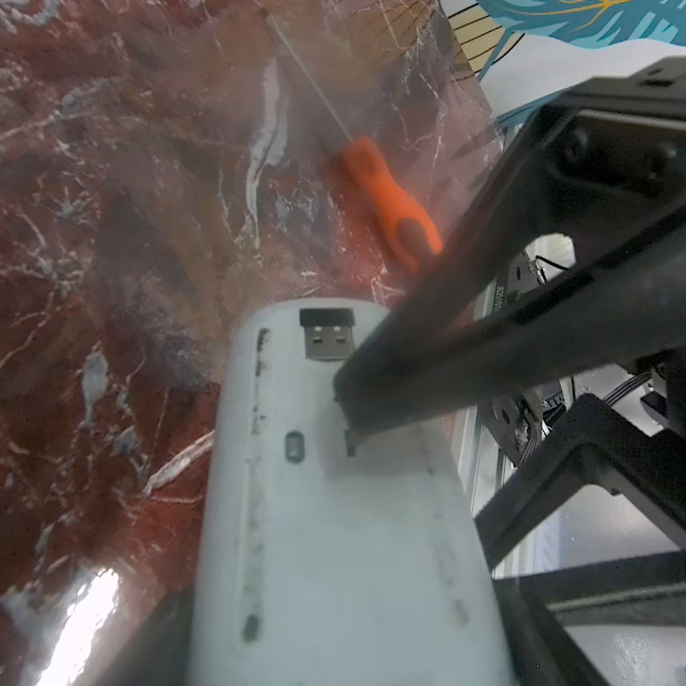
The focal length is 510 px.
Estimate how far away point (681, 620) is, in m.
0.113
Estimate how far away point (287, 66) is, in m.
0.262
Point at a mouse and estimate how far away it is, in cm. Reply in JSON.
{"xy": [328, 537], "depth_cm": 8.9}
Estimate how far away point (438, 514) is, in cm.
9.4
